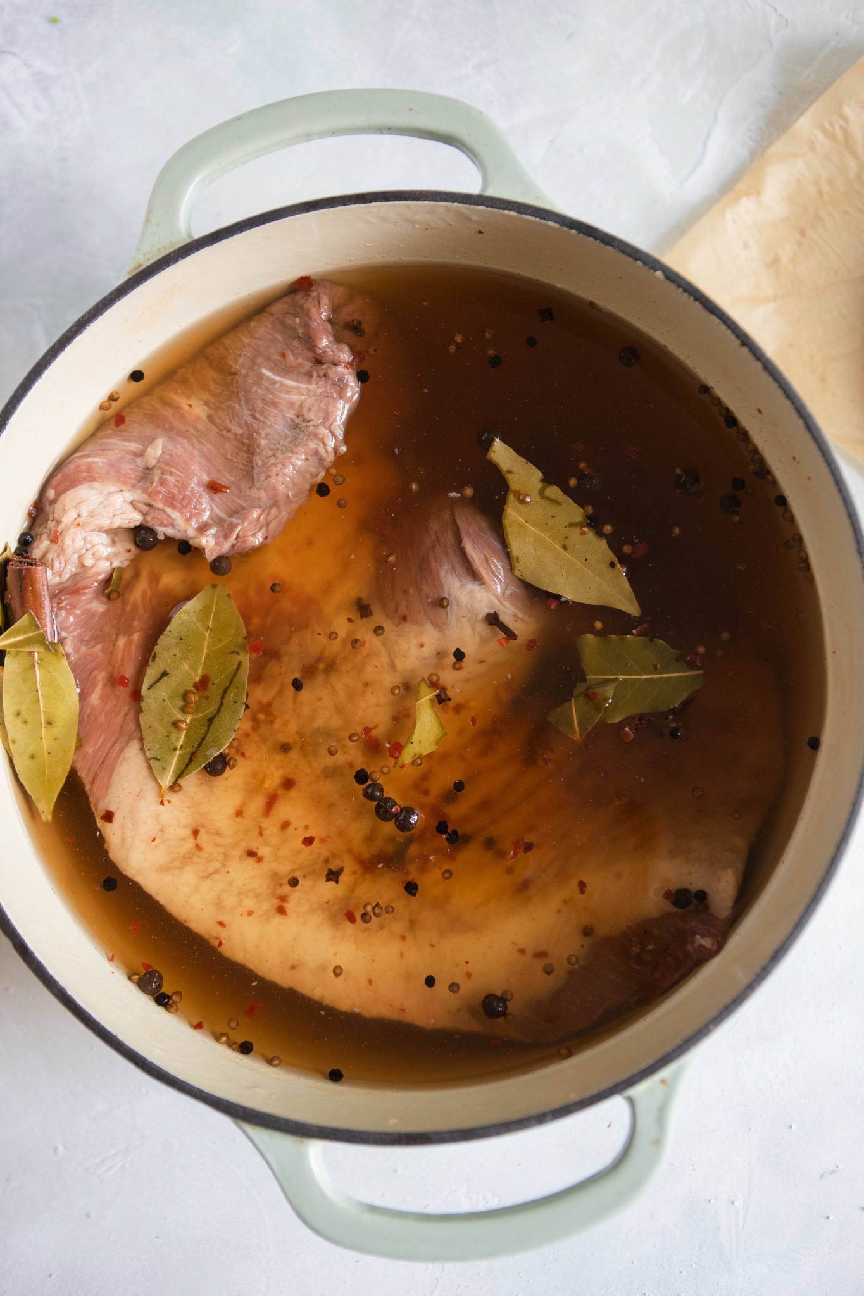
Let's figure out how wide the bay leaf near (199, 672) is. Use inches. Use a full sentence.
To fit around the bay leaf near (199, 672), the fingers should spread 1.3 in.
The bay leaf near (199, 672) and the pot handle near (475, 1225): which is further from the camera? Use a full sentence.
Depth comparison of the bay leaf near (199, 672) and the pot handle near (475, 1225): the farther is the bay leaf.
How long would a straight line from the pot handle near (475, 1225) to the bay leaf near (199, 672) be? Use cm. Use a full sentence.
The 3D distance between the pot handle near (475, 1225) and the bay leaf near (199, 672) comes to 17.7 cm.
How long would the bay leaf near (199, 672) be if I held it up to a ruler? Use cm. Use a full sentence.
In the real world, the longest dimension of the bay leaf near (199, 672) is about 6.8 cm.
